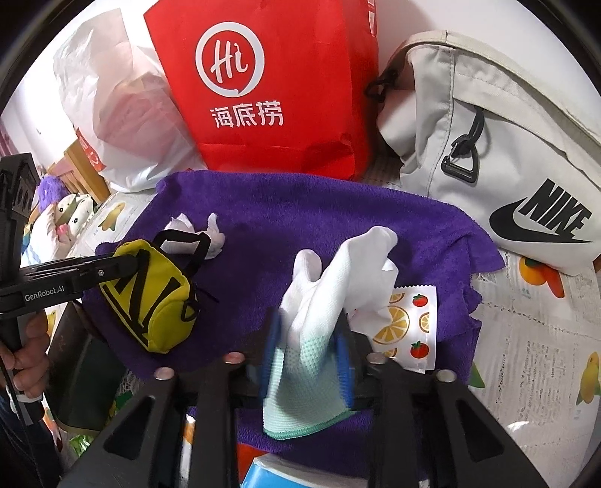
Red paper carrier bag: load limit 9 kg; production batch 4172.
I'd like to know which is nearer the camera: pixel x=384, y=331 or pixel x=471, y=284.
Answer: Pixel x=384, y=331.
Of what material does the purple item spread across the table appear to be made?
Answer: Soft, towel-like fabric
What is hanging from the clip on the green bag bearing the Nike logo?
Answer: The bag bearing the Nike logo is not green; it is light grey or off-white, and nothing appears to hang from its clip.
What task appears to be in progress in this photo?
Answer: A gripper appears to be grasping or handling a knit work glove above a cloth on a table.
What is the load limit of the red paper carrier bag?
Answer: The load limit of the red paper carrier bag is 9 kg.
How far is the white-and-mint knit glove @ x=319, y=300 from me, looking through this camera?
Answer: 103mm.
